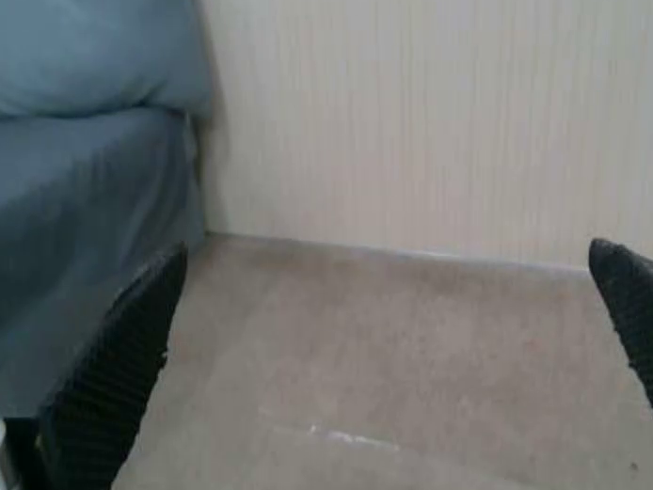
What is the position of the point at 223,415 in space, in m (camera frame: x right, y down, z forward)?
(-0.169, 0.212, 0.769)

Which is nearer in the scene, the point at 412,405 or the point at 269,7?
the point at 412,405

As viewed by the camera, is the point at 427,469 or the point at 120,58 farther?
the point at 120,58

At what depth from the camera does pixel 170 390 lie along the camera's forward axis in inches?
32.61

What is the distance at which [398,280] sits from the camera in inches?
39.18

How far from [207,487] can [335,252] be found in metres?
0.545

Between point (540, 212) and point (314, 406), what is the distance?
0.544 m

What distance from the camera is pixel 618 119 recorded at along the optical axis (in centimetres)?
80.5

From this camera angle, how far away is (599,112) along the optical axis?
0.813m

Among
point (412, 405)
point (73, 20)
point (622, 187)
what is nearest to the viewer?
point (412, 405)

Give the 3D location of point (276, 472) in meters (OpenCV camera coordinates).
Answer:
(-0.072, 0.249, 0.672)

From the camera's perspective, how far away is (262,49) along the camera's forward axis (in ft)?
3.335

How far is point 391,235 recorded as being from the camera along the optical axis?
1.062 m

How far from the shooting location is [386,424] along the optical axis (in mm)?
712

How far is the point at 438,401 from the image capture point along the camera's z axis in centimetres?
73.5

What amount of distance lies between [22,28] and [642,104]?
1231mm

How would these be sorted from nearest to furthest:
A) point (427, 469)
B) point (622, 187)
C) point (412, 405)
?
point (427, 469), point (412, 405), point (622, 187)

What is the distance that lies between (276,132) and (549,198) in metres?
0.605

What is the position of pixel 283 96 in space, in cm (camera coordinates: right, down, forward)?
(-9.4, -25.0, 103.8)

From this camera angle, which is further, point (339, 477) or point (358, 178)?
point (358, 178)

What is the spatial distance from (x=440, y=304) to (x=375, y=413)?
265 mm

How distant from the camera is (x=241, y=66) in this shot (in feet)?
3.447

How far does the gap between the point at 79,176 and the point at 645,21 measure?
0.990 m
